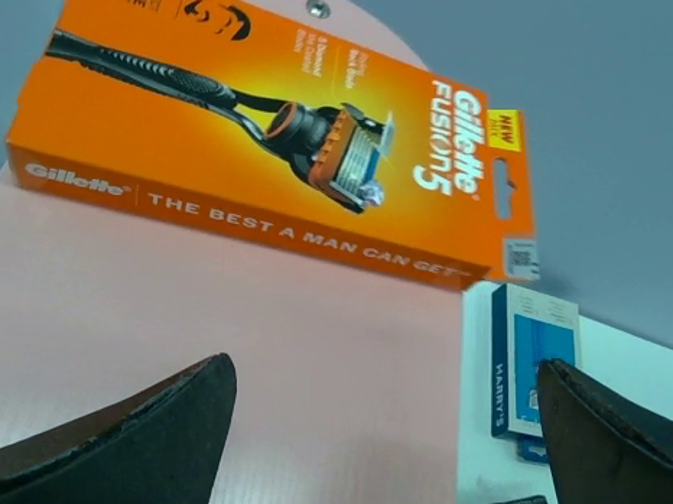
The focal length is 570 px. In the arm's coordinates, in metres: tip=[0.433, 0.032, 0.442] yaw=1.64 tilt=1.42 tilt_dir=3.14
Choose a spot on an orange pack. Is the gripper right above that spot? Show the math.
Orange pack: at (176, 103)
Going straight down, the gripper lands at: (329, 420)
Gap right in the picture: about -0.069 m
Gap up in the picture: about 0.087 m
Picture right, in the arm's axes = (cos(yaw), sin(yaw)) = (cos(1.64), sin(1.64)) = (-0.069, 0.998)
Picture up, in the arm's axes = (-sin(yaw), cos(yaw)) = (-0.998, -0.069)
Move = gap right * picture right + gap up * picture up = -0.069 * (-0.069, 0.998) + 0.087 * (-0.998, -0.069) = (-0.082, -0.075) m
New position = tip + move = (0.433, 0.032) + (-0.082, -0.075) = (0.351, -0.043) m
Distance to move = sqrt((-0.082)^2 + (-0.075)^2) = 0.111 m
Lined up (within 0.02 m)? 0.111 >= 0.02, so no
